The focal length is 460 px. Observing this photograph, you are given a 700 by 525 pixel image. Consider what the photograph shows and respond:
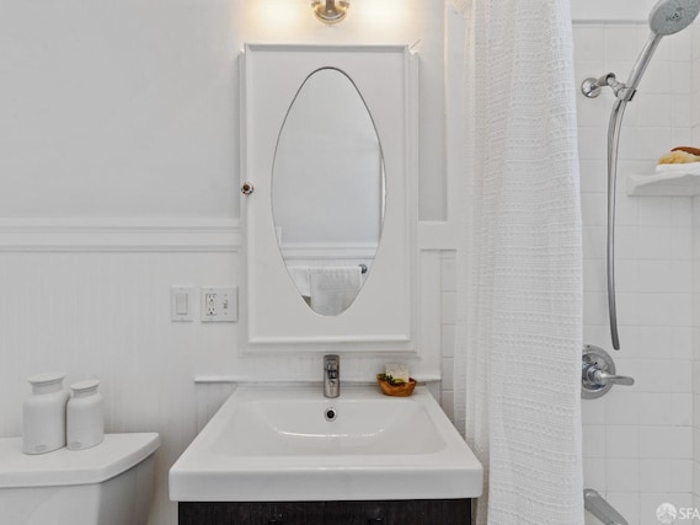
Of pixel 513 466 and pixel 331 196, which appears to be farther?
pixel 331 196

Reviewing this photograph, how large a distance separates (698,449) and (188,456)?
145 centimetres

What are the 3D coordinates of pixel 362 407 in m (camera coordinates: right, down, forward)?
(0.04, 0.43, 1.35)

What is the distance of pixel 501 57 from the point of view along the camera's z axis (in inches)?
40.7

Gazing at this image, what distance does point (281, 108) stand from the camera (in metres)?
1.43

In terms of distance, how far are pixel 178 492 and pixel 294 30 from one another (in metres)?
1.32

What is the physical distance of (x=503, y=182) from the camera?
0.98 m

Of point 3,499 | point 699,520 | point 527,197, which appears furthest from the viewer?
point 699,520

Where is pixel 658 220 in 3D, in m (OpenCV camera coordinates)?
(0.95, -0.13, 1.41)

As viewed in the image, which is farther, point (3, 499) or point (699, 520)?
point (699, 520)

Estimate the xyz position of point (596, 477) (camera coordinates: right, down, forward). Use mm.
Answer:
(751, 657, 1407)

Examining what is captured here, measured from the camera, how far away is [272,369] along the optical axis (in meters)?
1.46

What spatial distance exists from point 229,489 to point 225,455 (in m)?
0.15

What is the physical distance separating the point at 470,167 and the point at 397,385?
0.67 metres

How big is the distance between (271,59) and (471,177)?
29.2 inches

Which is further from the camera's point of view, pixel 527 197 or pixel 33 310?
pixel 33 310

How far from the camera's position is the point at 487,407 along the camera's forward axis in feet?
3.58

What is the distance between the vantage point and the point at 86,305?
1432 millimetres

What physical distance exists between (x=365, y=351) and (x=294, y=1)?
112 centimetres

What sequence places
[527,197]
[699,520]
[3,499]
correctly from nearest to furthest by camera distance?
[527,197]
[3,499]
[699,520]

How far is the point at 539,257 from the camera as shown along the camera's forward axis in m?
0.92

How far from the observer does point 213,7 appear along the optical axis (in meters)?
1.44

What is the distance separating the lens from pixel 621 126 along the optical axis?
1.42 m
